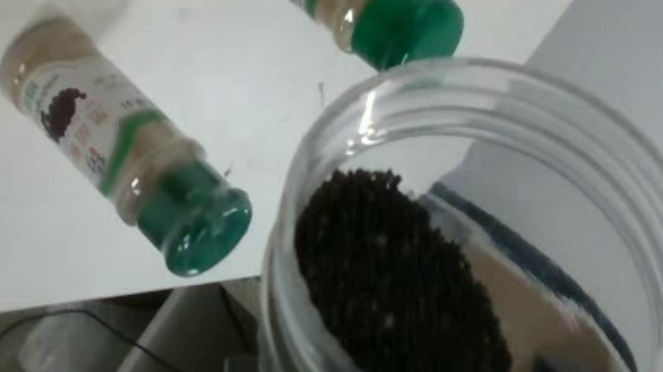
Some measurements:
(1) gripper aperture needed for the green cap near (x=196, y=218)? Roughly is fine. Write numbers in words.
Solution: Thirty-four millimetres
(2) Guess how far the green cap near (x=196, y=218) is from the lens. Roughly is fine. Write numbers in words.
Solution: Three hundred thirteen millimetres
